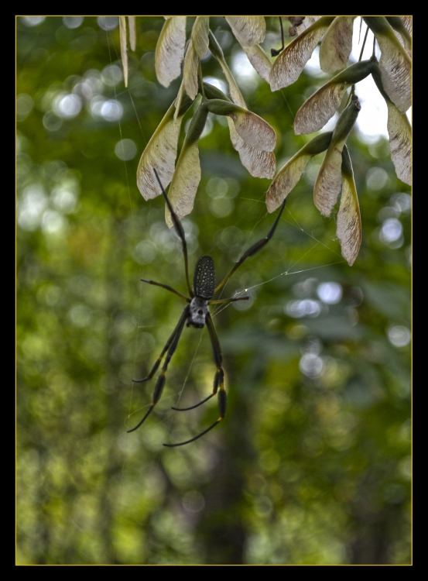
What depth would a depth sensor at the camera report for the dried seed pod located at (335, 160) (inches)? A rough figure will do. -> around 11in
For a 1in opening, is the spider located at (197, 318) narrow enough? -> nope
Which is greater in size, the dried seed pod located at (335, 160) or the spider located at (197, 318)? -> the spider
